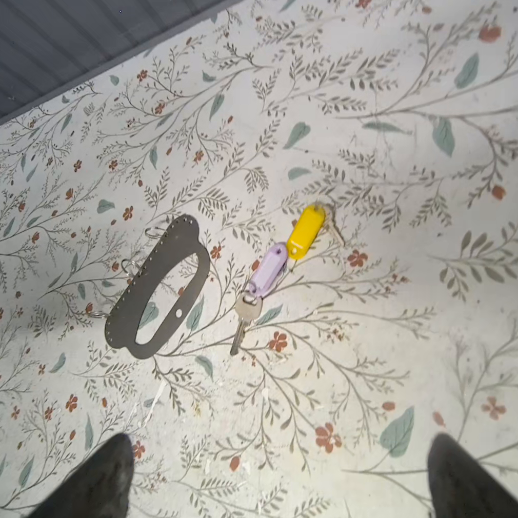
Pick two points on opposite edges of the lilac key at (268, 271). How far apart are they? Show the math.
Actual span ~ 5.0 cm
Endpoints: (253, 295), (285, 245)
Span in the image = sqrt((285 - 253)**2 + (295 - 245)**2) = 59 px
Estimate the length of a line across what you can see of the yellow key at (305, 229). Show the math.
Actual span ~ 4.8 cm
Endpoints: (291, 257), (318, 206)
Span in the image = sqrt((318 - 291)**2 + (257 - 206)**2) = 58 px
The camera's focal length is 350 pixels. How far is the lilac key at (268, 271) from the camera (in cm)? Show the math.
Depth = focal length * actual span / span in the image = 350 * 5.0 / 59 = 29.7 cm
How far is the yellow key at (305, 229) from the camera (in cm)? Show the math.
Depth = focal length * actual span / span in the image = 350 * 4.8 / 58 = 29.0 cm
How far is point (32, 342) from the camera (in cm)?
41.6
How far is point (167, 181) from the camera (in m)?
0.39
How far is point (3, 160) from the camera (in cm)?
57.1
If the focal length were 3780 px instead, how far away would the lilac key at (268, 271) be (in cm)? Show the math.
Depth = focal length * actual span / span in the image = 3780 * 5.0 / 59 = 320.3 cm
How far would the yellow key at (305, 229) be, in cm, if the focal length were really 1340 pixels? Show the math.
Depth = focal length * actual span / span in the image = 1340 * 4.8 / 58 = 110.9 cm
